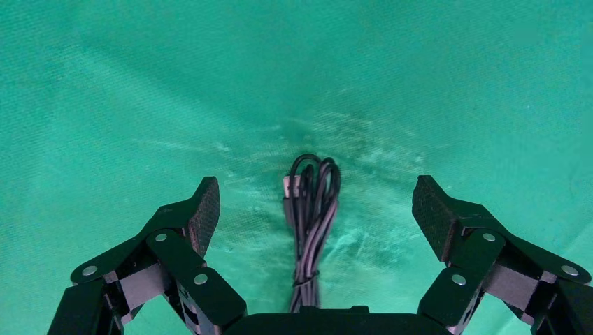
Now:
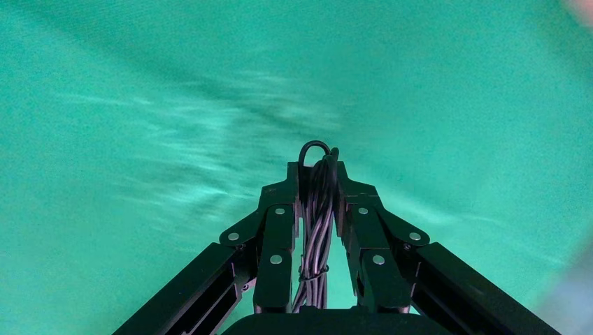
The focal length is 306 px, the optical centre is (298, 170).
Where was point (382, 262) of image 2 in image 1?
on the gripper
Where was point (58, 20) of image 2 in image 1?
[143, 68]
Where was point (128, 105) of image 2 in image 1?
[206, 151]
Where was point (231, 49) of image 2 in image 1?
[316, 92]
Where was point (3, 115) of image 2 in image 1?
[86, 164]
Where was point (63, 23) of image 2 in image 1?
[148, 70]
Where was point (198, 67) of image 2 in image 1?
[280, 111]
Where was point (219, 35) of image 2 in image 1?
[304, 77]
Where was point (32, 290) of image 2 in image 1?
out of view
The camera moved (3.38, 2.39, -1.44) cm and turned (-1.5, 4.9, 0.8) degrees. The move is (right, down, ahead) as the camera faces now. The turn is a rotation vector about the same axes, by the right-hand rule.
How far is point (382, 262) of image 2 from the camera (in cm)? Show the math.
Same point in image 1: it moves with the camera, so can't triangulate
Depth by eye: about 8.5 cm
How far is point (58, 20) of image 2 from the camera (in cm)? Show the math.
Same point in image 1: (143, 68)
Lens distortion: small
Without the rotation = (143, 68) rotated by (1.5, -4.9, -0.8) degrees = (105, 56)
Shift in x = 105 - 58 = 47 px
Pixels from centre = 105 - 298 = -193 px
Depth = (focal length * move right - pixels from centre * move ahead) / shift = (306 * 3.38 - (-193) * (-1.44)) / 47 = (1034.28 - 277.92) / 47 = 756.36 / 47 = 16.1 cm
